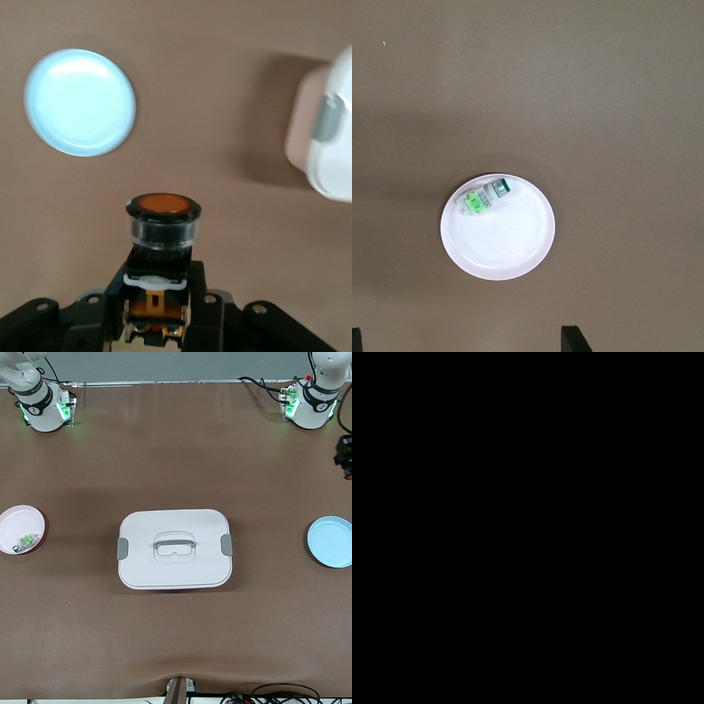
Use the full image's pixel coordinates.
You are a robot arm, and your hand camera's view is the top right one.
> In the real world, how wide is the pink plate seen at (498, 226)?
I'd put it at 18.5 centimeters.
